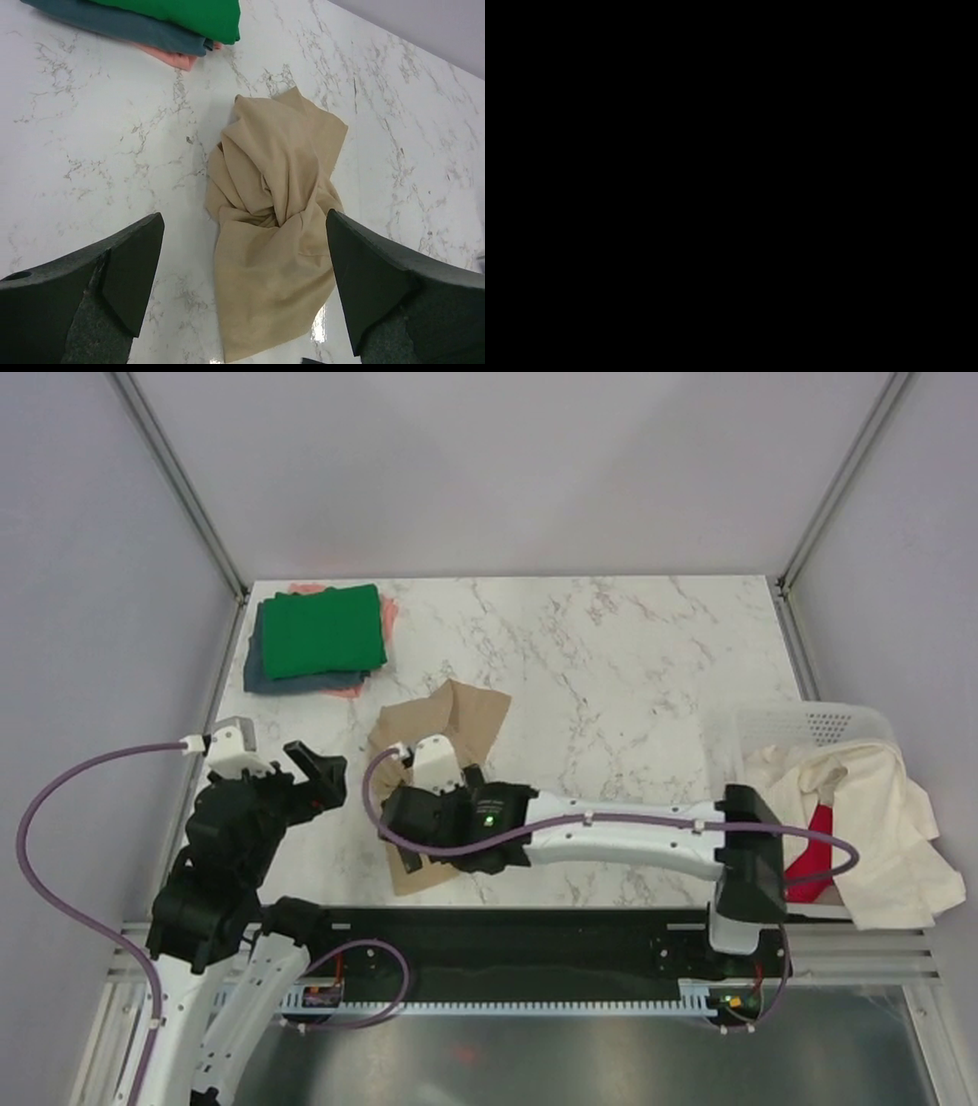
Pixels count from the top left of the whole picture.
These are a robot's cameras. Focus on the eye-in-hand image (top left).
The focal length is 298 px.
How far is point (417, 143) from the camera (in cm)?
60.4
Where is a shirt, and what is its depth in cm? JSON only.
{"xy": [242, 288], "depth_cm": 37.6}
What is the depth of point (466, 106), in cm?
72.5
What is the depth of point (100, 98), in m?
0.382
